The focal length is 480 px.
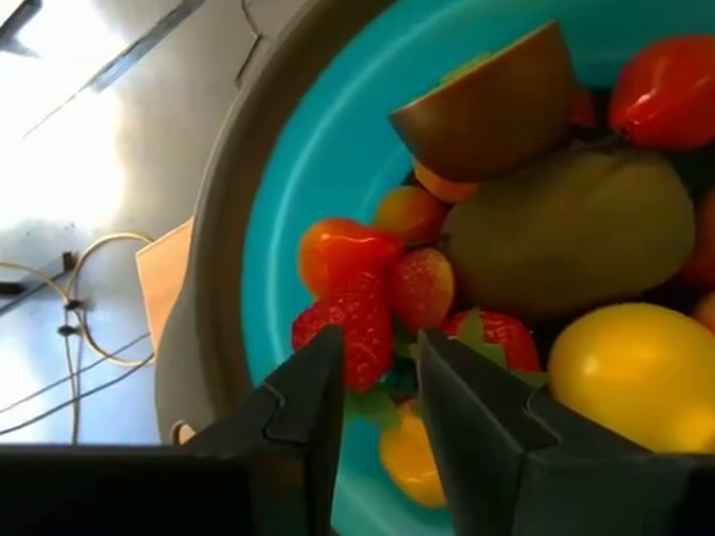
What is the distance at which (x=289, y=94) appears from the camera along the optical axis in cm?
14.6

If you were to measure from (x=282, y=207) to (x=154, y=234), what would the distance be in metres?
1.68

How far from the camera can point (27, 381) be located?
194.9cm

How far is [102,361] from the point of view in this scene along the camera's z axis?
1738 mm

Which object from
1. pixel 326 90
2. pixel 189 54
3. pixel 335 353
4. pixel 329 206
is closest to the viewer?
pixel 335 353

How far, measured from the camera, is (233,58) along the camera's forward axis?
1.59 meters

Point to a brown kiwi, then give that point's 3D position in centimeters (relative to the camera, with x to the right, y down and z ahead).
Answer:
[493, 115], at (3.5, -3.9, 12.5)

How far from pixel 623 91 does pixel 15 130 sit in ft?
9.03

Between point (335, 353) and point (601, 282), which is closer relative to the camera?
point (335, 353)

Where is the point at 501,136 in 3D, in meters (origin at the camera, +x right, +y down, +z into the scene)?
(0.037, -0.034, 0.128)

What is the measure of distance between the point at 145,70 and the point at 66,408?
1346 millimetres

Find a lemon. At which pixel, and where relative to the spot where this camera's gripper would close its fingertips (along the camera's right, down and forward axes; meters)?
(644,371), offset (0.062, 0.004, 0.005)

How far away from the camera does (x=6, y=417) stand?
6.563 feet

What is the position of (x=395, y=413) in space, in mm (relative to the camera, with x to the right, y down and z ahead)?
(12, 45, 149)

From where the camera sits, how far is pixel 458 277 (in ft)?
0.47

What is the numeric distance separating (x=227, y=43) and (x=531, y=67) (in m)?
1.72

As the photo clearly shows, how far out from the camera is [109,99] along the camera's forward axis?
6.205 feet

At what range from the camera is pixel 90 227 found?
6.127 ft

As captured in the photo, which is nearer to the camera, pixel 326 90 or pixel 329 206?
pixel 326 90
